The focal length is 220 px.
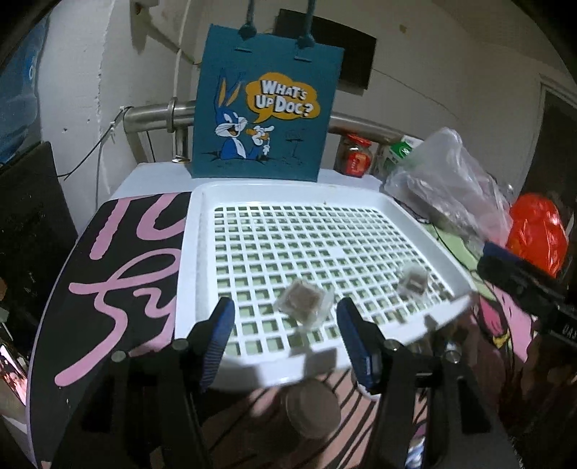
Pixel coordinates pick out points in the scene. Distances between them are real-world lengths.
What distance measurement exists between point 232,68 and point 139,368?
40.1 cm

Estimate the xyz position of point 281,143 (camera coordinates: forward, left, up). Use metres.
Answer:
(0.381, 0.009, 0.185)

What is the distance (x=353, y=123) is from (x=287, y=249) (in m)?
0.429

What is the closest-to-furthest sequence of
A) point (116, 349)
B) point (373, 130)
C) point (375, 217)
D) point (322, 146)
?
1. point (116, 349)
2. point (375, 217)
3. point (322, 146)
4. point (373, 130)

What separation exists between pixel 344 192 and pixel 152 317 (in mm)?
301

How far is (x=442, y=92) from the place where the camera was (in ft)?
4.430

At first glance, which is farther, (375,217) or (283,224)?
(375,217)

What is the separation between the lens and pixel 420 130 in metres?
1.588

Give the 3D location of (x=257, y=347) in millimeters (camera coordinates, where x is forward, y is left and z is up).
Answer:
(139, 19, -71)

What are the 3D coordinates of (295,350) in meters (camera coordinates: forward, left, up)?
(0.143, -0.007, -0.074)

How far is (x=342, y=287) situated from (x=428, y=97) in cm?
219.8

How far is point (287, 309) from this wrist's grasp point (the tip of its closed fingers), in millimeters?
29

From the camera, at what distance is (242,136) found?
1.170ft

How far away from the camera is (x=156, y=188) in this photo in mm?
314

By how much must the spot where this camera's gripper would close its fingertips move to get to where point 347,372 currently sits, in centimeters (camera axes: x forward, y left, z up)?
(1.1, -4.7, -6.2)

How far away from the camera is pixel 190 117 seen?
0.368 metres

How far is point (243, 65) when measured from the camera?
0.907 ft

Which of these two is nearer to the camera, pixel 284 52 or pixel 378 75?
pixel 284 52

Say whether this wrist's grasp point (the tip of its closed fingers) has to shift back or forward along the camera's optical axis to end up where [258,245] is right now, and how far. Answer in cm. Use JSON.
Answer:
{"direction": "forward", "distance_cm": 9.4}

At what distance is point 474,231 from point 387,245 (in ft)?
0.816

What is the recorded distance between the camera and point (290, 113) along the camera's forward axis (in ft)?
1.154

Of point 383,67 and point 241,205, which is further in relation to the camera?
point 383,67

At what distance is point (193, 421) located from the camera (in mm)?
43

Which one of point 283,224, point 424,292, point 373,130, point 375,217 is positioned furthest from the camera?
point 373,130

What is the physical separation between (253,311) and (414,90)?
212.8cm

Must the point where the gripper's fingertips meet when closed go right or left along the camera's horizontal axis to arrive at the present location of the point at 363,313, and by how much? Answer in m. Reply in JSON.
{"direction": "right", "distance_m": 0.067}

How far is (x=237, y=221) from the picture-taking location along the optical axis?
0.252 meters
